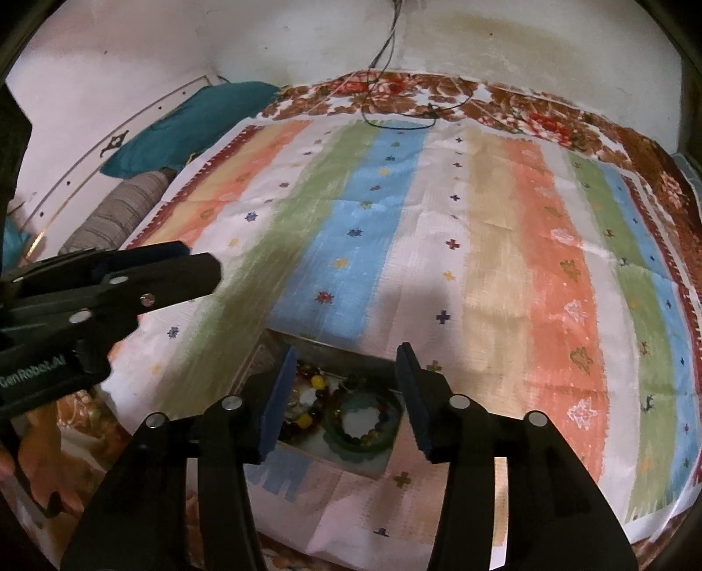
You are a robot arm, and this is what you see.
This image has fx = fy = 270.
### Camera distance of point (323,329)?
approximately 30.1 centimetres

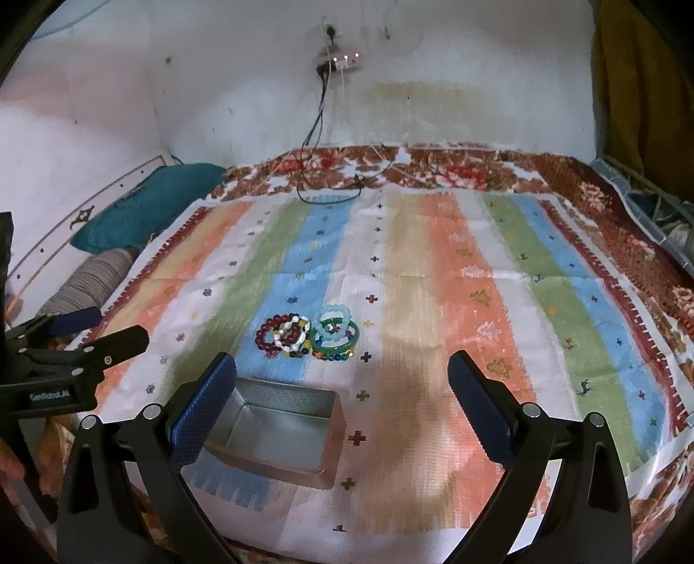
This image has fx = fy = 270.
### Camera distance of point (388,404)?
approximately 29.4 centimetres

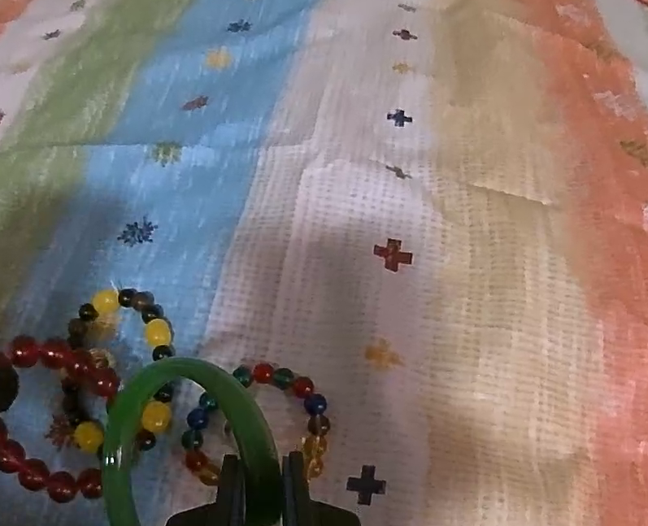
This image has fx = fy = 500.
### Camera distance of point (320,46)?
approximately 36.6 centimetres

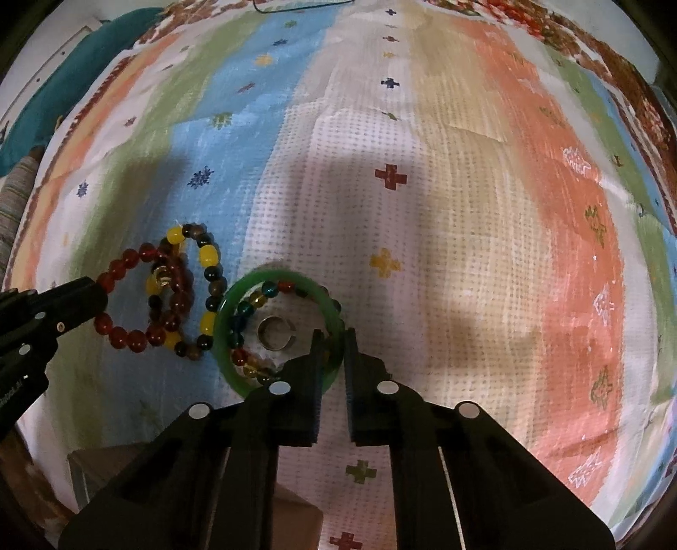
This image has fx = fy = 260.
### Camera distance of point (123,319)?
approximately 13.9 centimetres

